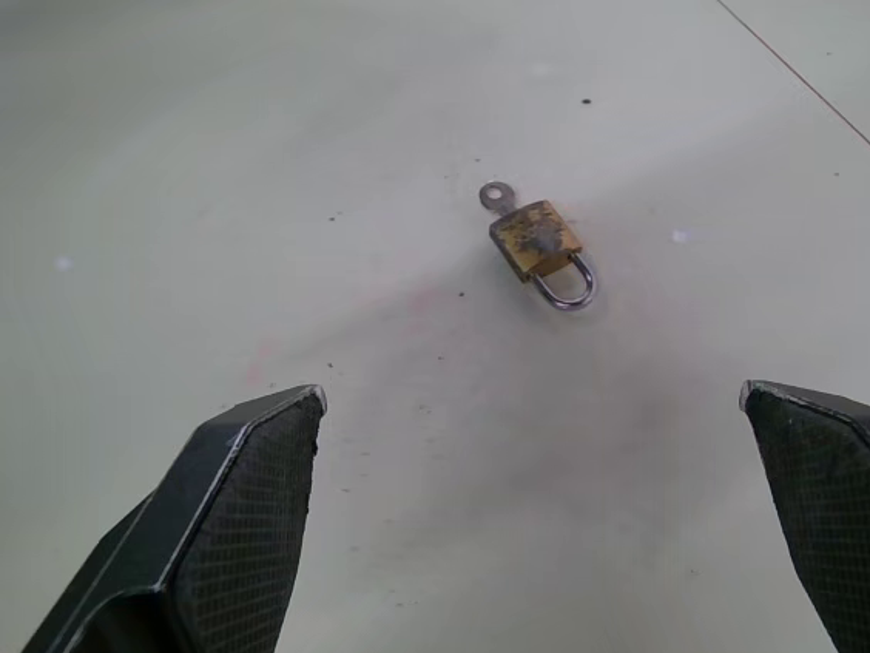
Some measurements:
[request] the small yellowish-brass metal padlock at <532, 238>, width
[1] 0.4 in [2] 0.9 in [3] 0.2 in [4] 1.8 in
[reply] [2]
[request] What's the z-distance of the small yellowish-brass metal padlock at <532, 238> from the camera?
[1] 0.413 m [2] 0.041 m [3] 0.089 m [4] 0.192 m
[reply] [4]
